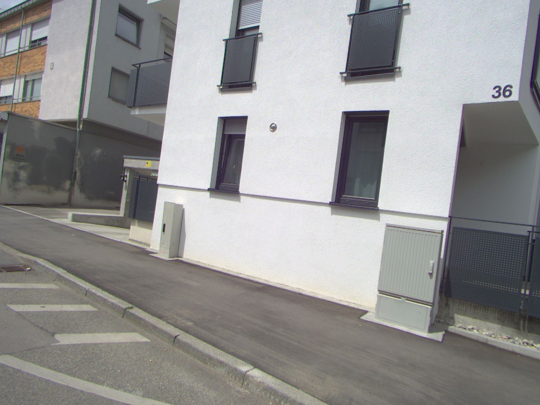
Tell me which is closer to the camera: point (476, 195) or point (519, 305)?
point (519, 305)

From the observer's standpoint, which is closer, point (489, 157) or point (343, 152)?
point (343, 152)

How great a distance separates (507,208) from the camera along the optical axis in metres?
6.53

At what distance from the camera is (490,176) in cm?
674

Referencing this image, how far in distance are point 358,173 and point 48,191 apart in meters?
13.6

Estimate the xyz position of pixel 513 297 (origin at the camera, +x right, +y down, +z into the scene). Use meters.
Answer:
(3.29, 1.23, 4.41)

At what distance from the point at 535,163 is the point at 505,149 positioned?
0.57 metres

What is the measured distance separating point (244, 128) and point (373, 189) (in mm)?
3049

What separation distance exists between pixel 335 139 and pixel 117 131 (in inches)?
545

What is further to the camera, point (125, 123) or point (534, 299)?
point (125, 123)

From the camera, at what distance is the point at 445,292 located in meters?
4.95

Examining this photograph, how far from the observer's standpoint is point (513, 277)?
4.38 metres

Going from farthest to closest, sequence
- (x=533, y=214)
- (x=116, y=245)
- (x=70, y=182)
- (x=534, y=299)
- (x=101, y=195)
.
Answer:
(x=101, y=195)
(x=70, y=182)
(x=116, y=245)
(x=533, y=214)
(x=534, y=299)

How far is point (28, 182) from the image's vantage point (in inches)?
530

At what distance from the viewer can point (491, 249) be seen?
15.1 feet

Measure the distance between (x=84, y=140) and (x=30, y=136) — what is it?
2072 millimetres

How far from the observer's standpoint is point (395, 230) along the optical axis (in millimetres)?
4823

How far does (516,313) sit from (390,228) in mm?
1962

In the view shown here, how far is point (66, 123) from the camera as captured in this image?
16097 millimetres

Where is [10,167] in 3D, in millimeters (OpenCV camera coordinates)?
(-9947, -1284, 12953)

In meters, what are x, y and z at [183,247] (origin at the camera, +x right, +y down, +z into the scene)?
(-2.03, 1.01, 7.77)

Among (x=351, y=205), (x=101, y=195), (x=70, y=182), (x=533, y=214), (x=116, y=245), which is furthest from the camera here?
(x=101, y=195)

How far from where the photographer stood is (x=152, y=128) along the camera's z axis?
57.5 ft
